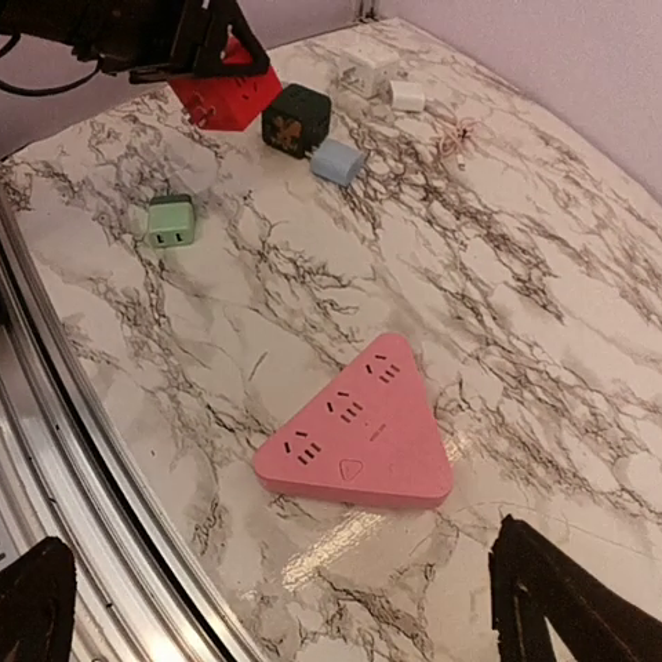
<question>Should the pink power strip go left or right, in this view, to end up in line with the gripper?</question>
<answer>Left.</answer>
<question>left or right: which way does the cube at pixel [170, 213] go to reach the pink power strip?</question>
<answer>Right.</answer>
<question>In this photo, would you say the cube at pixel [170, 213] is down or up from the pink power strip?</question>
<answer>Up.</answer>
